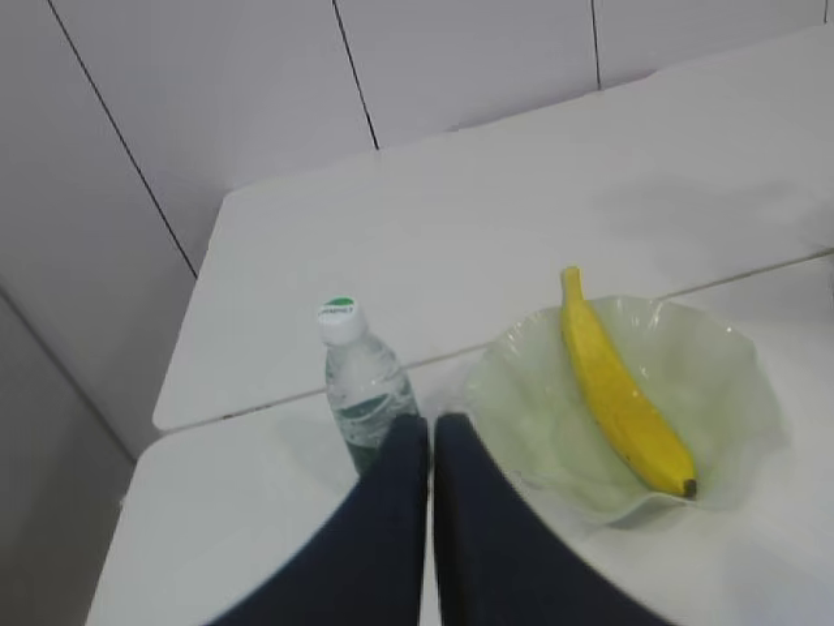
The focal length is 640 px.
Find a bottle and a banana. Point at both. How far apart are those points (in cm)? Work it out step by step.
Bottle: at (369, 387), depth ≈ 42.2 cm
Banana: at (635, 429), depth ≈ 44.8 cm
Offset across the image ≈ 18.6 cm
Depth offset = 44.8 - 42.2 = 2.6 cm
Total distance = √(offset across the image² + depth offset²) = √(18.6² + 2.6²) = 18.8 cm
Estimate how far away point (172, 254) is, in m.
1.18
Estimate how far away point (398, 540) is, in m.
0.08
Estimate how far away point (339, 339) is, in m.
0.40
